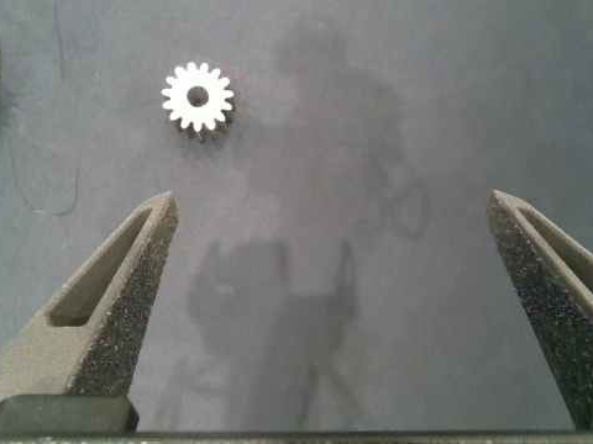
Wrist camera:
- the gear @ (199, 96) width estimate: 4.9 cm.
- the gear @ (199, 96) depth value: 30.1 cm.
